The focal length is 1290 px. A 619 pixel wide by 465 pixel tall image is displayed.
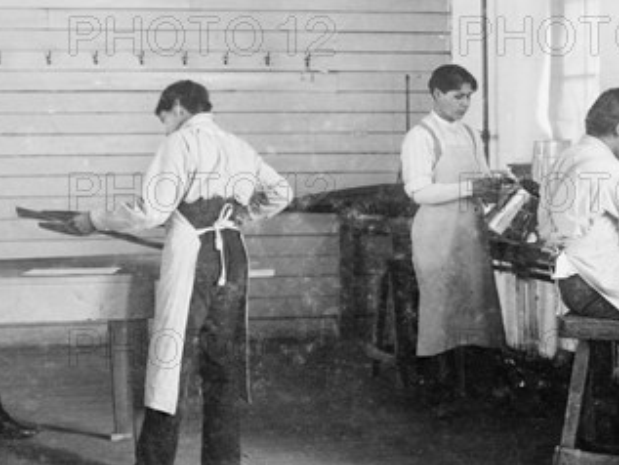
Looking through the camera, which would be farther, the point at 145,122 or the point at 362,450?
the point at 145,122

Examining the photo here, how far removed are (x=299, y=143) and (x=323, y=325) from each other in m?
1.33

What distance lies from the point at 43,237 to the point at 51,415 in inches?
101

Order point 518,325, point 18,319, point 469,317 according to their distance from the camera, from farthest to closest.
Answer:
point 518,325
point 469,317
point 18,319

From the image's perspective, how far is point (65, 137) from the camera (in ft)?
29.7

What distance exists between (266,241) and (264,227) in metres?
0.10

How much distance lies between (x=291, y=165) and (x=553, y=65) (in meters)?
1.97

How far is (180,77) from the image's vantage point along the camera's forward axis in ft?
29.9

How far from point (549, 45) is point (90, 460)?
4498mm

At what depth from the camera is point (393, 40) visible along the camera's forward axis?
9392 mm

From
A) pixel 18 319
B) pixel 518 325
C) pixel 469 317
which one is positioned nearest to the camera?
pixel 18 319

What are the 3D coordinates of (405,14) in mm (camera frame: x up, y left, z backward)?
(1572, -689, -9406)

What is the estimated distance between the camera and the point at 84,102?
29.6ft

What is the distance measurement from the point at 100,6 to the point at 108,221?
3972 mm

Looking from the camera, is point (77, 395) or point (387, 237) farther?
point (387, 237)

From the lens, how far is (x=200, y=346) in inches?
206

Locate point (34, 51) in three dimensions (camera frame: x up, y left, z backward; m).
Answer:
(1.25, 1.91, -8.94)

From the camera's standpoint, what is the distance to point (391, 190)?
28.3ft

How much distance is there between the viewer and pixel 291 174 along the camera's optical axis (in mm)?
9331

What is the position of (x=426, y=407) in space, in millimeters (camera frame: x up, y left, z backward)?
(-925, -619, -6858)

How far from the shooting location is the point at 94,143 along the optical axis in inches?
357

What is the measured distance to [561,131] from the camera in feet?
27.8

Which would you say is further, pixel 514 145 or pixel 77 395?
pixel 514 145
